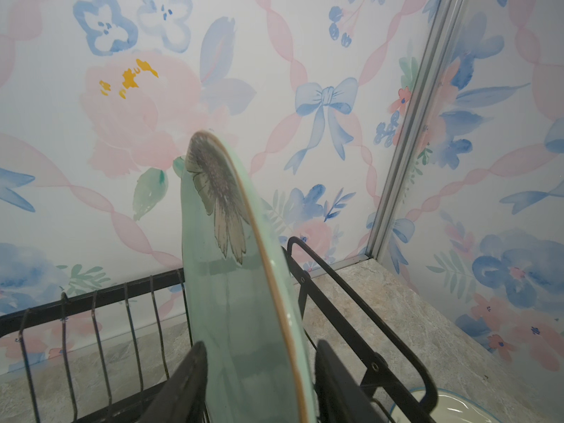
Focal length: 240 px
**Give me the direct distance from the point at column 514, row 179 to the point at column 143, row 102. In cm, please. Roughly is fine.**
~63 centimeters

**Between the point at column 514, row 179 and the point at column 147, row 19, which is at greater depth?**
the point at column 514, row 179

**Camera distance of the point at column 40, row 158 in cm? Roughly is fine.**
~28 centimeters

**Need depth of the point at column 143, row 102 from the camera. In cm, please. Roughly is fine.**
~32 centimeters

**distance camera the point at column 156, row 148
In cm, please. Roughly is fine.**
~35 centimeters

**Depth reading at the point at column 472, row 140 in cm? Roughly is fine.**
~51 centimeters

